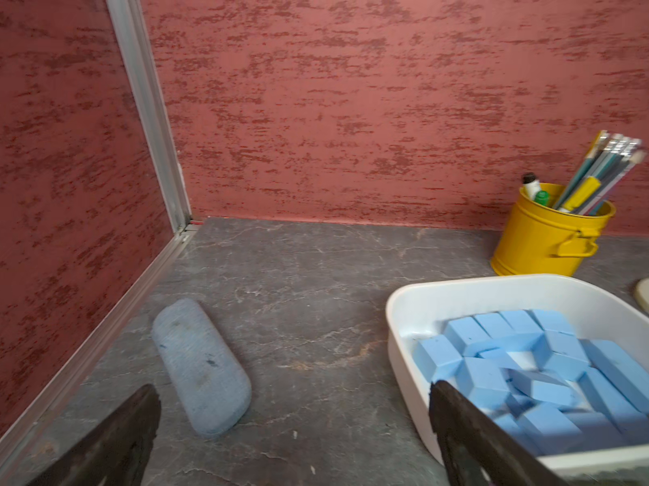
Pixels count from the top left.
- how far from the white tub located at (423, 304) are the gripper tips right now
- approximately 26.0 centimeters
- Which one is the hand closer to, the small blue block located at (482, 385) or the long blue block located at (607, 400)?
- the small blue block
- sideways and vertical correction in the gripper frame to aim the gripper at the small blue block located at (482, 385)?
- 17.0 centimeters right; 13.3 centimeters down
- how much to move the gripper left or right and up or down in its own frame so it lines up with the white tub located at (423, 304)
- 14.6 centimeters right; 11.3 centimeters down
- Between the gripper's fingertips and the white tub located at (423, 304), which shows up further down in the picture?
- the gripper's fingertips
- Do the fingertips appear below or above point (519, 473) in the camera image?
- above
